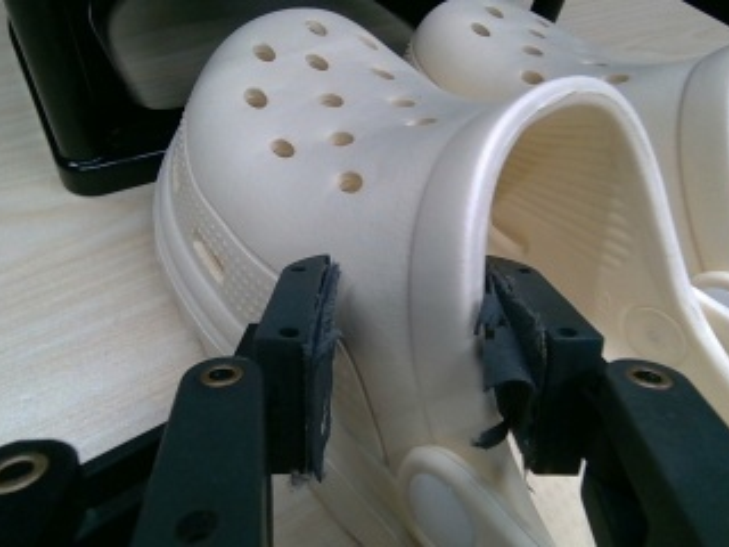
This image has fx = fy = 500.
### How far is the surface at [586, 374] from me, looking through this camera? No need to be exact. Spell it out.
seventy-two millimetres

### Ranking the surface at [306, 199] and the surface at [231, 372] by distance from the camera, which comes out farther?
the surface at [306, 199]

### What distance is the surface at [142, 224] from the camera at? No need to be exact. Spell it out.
one hundred ninety-three millimetres

